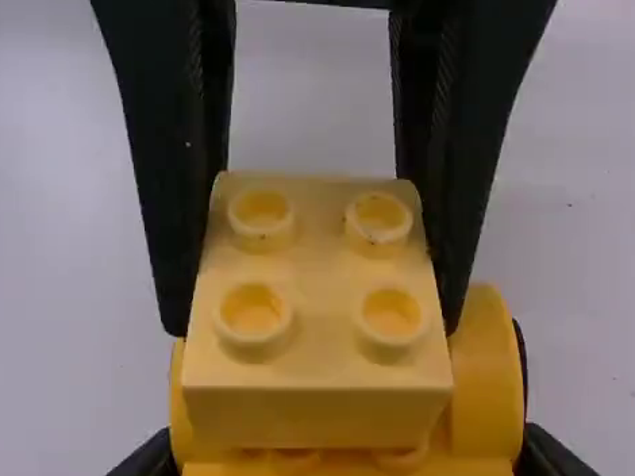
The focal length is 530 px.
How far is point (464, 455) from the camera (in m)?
0.081
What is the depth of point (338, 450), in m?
0.080
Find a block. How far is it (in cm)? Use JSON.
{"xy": [315, 349], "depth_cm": 7.0}
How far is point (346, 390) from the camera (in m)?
0.067
